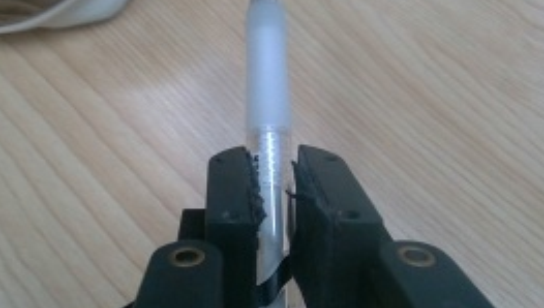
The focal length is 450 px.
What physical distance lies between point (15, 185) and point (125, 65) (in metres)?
0.060

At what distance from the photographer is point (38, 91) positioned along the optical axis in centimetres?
16.5

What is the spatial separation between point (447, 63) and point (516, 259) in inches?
2.86

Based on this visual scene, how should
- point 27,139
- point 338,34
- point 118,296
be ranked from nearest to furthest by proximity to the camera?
point 118,296 → point 27,139 → point 338,34

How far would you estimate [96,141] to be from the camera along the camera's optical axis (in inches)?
6.17

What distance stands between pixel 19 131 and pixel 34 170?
1.8 centimetres

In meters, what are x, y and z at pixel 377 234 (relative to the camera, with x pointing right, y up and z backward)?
(0.017, -0.013, -0.074)

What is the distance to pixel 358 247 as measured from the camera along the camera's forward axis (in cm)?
7.4

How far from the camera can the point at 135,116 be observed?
0.529ft

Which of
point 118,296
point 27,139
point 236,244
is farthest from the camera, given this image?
point 27,139

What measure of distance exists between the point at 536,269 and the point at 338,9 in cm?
11.5

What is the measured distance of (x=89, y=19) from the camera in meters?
0.172

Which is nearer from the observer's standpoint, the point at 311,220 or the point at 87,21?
the point at 311,220

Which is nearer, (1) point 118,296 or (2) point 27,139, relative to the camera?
(1) point 118,296

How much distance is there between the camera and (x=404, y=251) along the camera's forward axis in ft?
0.235

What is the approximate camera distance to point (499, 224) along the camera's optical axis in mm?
146

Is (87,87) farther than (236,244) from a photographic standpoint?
Yes

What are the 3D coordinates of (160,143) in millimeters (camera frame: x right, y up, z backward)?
(-40, 4, -157)

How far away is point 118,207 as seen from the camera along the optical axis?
0.146 metres

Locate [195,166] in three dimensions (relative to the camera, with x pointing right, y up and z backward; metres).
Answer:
(-0.027, -0.004, -0.153)

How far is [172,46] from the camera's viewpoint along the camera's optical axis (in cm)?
17.5

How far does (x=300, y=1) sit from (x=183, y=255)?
0.467 ft

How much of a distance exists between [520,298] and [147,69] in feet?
0.477
